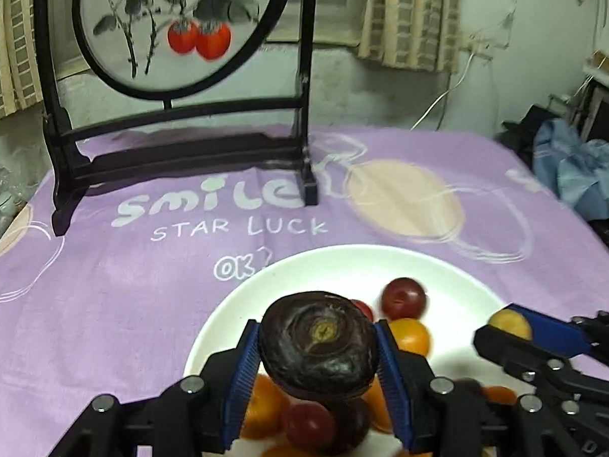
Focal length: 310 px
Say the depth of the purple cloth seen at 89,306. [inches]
Estimated at 8.9 inches.

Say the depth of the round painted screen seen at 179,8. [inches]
Estimated at 9.3 inches.

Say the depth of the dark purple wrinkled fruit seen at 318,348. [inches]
Estimated at 4.1 inches.

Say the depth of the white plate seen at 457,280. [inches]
Estimated at 9.7 inches.

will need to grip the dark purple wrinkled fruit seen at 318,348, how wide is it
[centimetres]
Approximately 4.4 centimetres.

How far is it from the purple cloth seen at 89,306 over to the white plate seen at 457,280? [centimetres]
Straight line: 33.4 centimetres.

